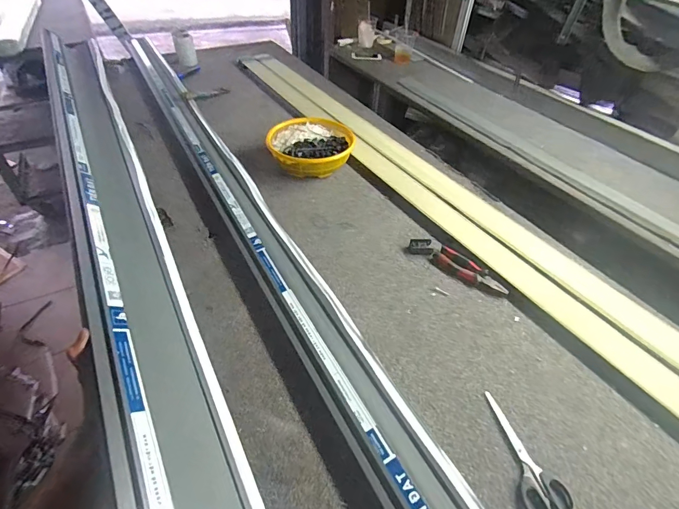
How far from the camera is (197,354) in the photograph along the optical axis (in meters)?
0.541

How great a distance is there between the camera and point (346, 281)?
77.4 cm

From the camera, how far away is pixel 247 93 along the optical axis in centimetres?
148.3

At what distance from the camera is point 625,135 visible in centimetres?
146.4

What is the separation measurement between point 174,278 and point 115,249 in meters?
0.107

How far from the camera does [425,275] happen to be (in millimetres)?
795

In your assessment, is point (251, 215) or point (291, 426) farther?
point (251, 215)

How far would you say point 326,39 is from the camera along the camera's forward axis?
224.0 centimetres

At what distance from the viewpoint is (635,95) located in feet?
4.504

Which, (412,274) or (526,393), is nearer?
(526,393)

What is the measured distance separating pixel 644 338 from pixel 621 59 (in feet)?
3.729

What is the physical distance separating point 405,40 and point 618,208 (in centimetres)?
137.4

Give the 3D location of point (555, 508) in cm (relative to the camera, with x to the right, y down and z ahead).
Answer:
(28.1, 33.2, 50.1)

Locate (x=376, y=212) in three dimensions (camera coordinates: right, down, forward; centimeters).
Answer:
(9.1, -10.4, 94.1)

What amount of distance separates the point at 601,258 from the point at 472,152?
725 millimetres

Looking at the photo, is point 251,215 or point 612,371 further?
point 251,215

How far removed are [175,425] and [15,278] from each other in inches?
94.13

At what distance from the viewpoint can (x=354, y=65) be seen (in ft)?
7.053

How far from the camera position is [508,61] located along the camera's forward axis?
1.711 meters

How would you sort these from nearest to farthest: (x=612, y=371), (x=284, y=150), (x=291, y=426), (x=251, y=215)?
(x=291, y=426) → (x=612, y=371) → (x=251, y=215) → (x=284, y=150)

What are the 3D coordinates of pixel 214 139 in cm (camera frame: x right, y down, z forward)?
(-36.8, -33.7, 113.0)

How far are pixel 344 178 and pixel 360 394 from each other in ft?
2.007

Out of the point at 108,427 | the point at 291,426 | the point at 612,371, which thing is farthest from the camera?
the point at 612,371
